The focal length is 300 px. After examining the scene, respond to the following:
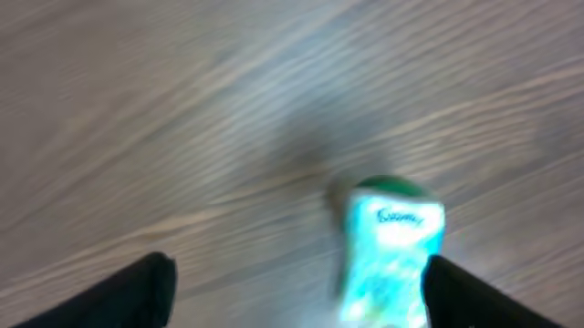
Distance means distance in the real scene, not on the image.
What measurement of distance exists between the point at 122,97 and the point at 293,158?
0.166 m

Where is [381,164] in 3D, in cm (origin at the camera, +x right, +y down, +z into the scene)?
(8.1, 0.0, 27.0)

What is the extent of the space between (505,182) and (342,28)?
20.4 cm

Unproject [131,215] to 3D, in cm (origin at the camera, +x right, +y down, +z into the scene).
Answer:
(-15.5, 4.9, 28.2)

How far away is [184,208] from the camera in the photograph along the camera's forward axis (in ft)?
0.919

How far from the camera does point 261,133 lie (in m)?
0.270

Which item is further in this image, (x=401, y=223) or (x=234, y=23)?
(x=234, y=23)

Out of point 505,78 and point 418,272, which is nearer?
point 418,272

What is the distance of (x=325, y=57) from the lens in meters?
0.260

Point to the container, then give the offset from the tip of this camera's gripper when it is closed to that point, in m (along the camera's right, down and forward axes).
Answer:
(393, 255), offset (0.057, 0.017, 0.070)

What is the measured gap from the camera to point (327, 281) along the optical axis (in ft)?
0.938

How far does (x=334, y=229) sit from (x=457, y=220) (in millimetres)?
115

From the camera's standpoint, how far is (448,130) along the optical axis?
26.5cm

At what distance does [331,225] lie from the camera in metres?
0.279

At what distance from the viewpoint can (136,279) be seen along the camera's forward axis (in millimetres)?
77

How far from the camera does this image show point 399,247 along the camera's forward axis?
0.541 ft

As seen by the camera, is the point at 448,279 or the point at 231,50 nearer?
the point at 448,279

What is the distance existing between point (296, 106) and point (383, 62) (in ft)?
0.281
